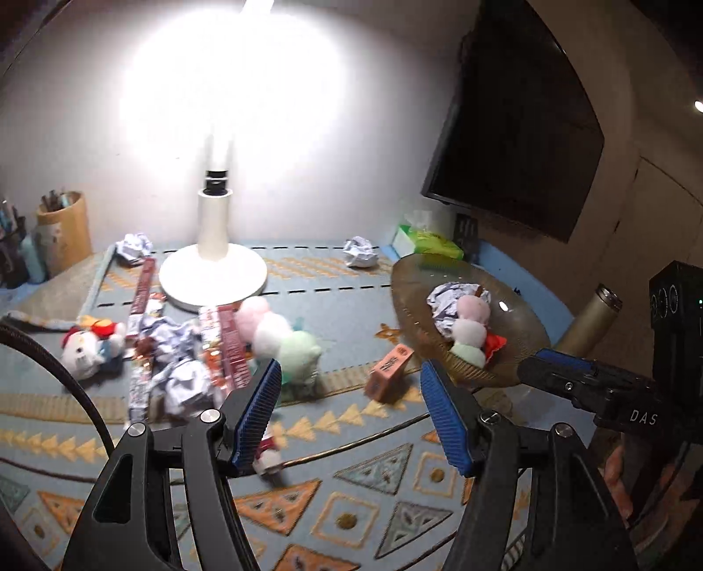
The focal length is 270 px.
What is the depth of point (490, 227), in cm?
68.0
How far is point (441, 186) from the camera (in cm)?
42.2
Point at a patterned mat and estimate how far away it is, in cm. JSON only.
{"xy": [351, 439], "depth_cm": 22.6}
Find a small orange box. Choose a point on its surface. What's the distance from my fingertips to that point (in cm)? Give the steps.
Where the fingertips would meet: at (348, 363), depth ~ 13.1 cm
Small orange box: at (391, 371), depth ~ 25.4 cm
Ahead = object depth - fingertip depth = 25.4 - 13.1 = 12.3 cm
Right of the fingertips ~ 4.2 cm
Down from the fingertips ~ 4.2 cm
Straight-line distance = sqrt(ahead**2 + right**2 + down**2) = sqrt(12.3**2 + 4.2**2 + 4.2**2) = 13.7 cm
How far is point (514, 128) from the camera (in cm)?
39.0
